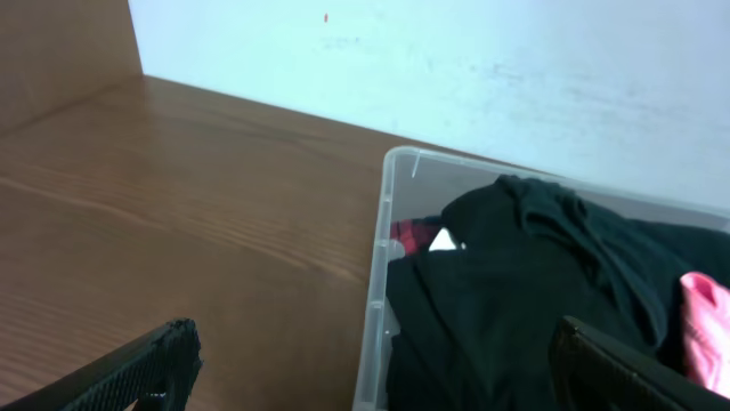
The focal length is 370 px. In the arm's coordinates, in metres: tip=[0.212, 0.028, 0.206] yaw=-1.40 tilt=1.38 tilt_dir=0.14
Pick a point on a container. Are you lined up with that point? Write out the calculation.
Container: pixel (429, 176)
Spot straight below the gripper: below the picture
Gap right in the picture ≈ 0.078 m
Gap up in the picture ≈ 0.248 m
Picture right, in the arm's axes = (cos(yaw), sin(yaw)) = (cos(-1.40), sin(-1.40)) = (0.170, -0.985)
Picture up, in the arm's axes = (-sin(yaw), cos(yaw)) = (0.985, 0.170)
Move = gap right × picture right + gap up × picture up = 0.078 × (0.170, -0.985) + 0.248 × (0.985, 0.170) = (0.258, -0.035) m
New position = tip + move = (0.212, 0.028) + (0.258, -0.035) = (0.470, -0.007) m
Length of the move = √(0.258² + (-0.035)²) = 0.260 m
Lined up (within 0.02 m)? 0.260 ≥ 0.02, so no
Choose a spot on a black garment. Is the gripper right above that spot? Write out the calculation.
Black garment: pixel (559, 260)
Spot straight below the gripper: below the picture
Gap right in the picture ≈ 0.141 m
Gap up in the picture ≈ 0.116 m
Picture right, in the arm's axes = (cos(yaw), sin(yaw)) = (cos(-1.40), sin(-1.40)) = (0.170, -0.985)
Picture up, in the arm's axes = (-sin(yaw), cos(yaw)) = (0.985, 0.170)
Move = gap right × picture right + gap up × picture up = 0.141 × (0.170, -0.985) + 0.116 × (0.985, 0.170) = (0.138, -0.119) m
New position = tip + move = (0.212, 0.028) + (0.138, -0.119) = (0.350, -0.091) m
Length of the move = √(0.138² + (-0.119)²) = 0.182 m
Lined up (within 0.02 m)? 0.182 ≥ 0.02, so no
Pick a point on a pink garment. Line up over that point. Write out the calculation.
Pink garment: pixel (705, 313)
Spot straight below the gripper: below the picture
Gap right in the picture ≈ 0.216 m
Gap up in the picture ≈ 0.080 m
Picture right, in the arm's axes = (cos(yaw), sin(yaw)) = (cos(-1.40), sin(-1.40)) = (0.170, -0.985)
Picture up, in the arm's axes = (-sin(yaw), cos(yaw)) = (0.985, 0.170)
Move = gap right × picture right + gap up × picture up = 0.216 × (0.170, -0.985) + 0.080 × (0.985, 0.170) = (0.116, -0.199) m
New position = tip + move = (0.212, 0.028) + (0.116, -0.199) = (0.328, -0.171) m
Length of the move = √(0.116² + (-0.199)²) = 0.230 m
Lined up before the move (within 0.02 m)? 0.230 ≥ 0.02, so no
